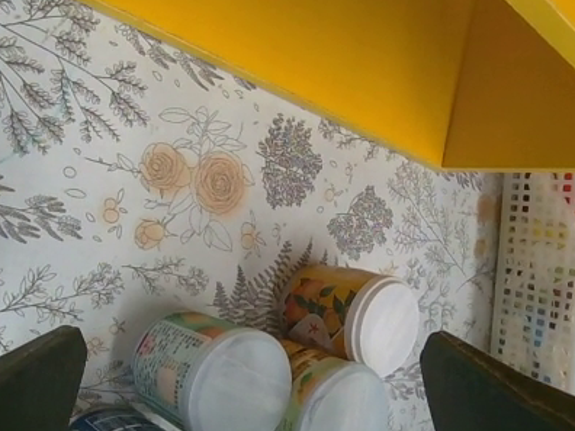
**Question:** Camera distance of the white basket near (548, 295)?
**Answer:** ~53 centimeters.

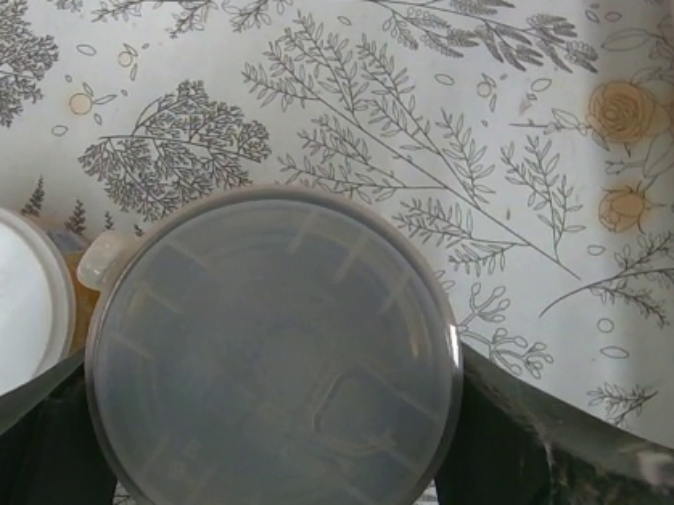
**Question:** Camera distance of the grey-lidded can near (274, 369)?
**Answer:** ~11 centimeters.

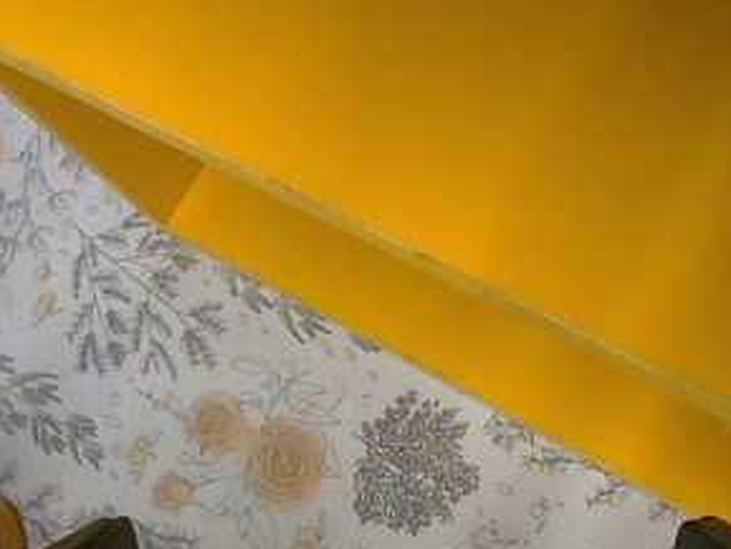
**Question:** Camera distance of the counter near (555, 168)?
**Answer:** ~25 centimeters.

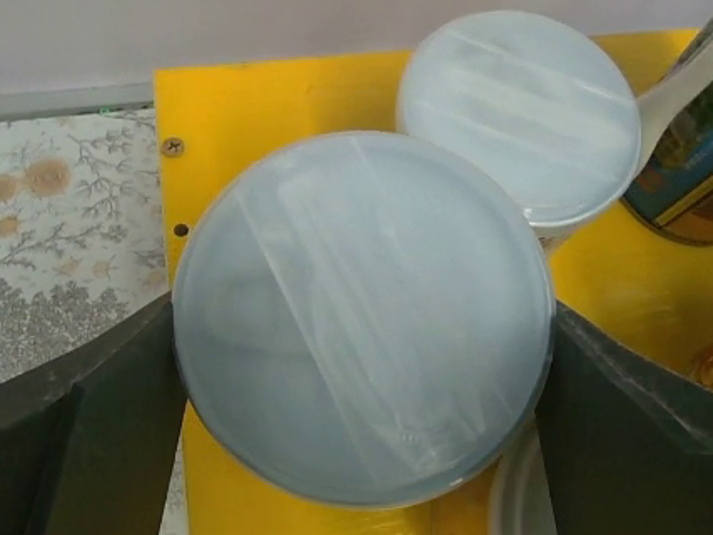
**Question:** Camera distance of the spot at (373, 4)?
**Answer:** ~59 centimeters.

